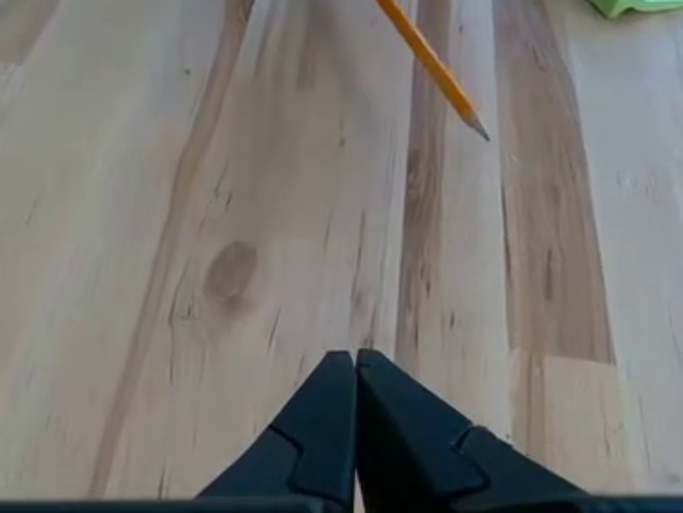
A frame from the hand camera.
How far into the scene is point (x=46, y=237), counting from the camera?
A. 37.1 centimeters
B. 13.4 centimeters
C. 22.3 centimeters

C.

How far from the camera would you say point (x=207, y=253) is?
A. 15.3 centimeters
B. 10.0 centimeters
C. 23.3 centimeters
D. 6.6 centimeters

C.

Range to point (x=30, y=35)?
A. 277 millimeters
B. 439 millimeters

A.

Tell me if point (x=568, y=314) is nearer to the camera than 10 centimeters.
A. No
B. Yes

A.

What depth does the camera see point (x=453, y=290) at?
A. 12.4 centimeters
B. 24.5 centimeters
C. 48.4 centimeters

B.

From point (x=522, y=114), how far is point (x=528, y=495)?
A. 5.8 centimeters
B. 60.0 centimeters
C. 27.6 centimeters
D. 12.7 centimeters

C.

